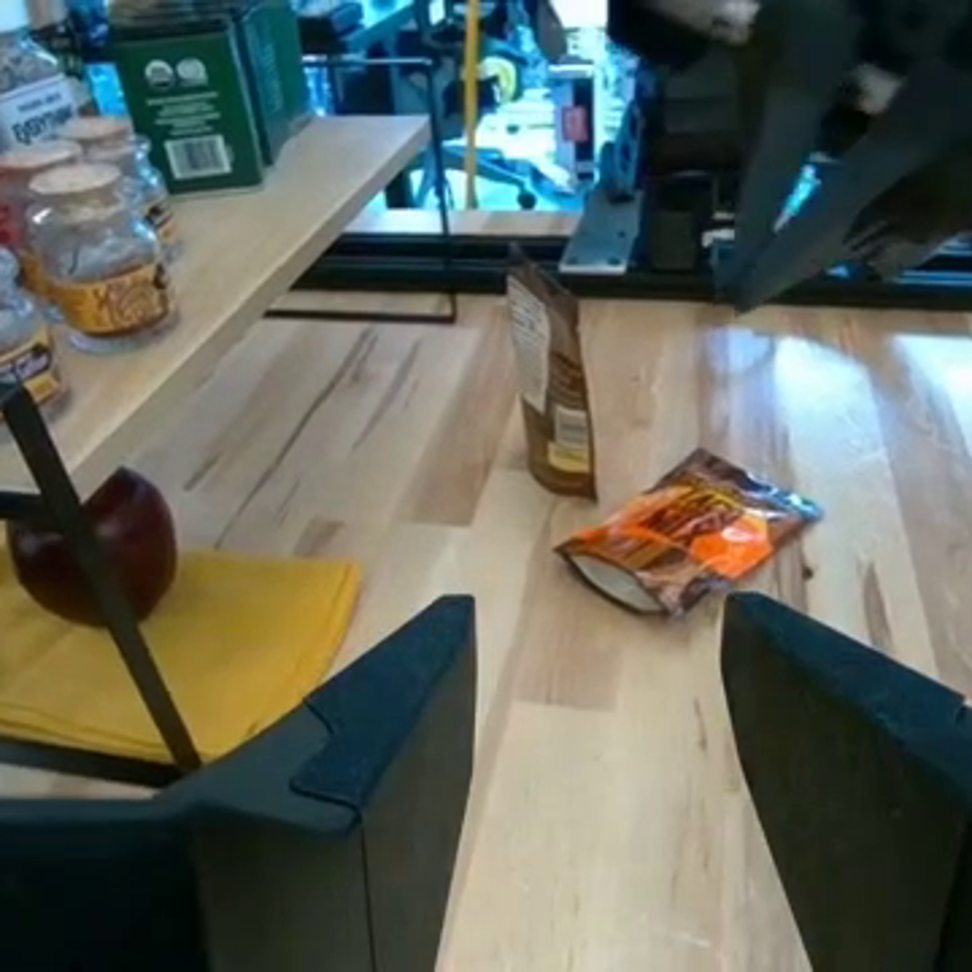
With the camera held level facing north, which way from centre lies the jar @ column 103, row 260, west or east?
Answer: west
To swap the packet @ column 692, row 535 and the jar, which way should someone at the camera slide the jar, left or right?
Answer: right
Suppose the arm on whichever side of the frame is closer handles the yellow cloth @ column 247, row 622. Is that the right-side arm?
Answer: no
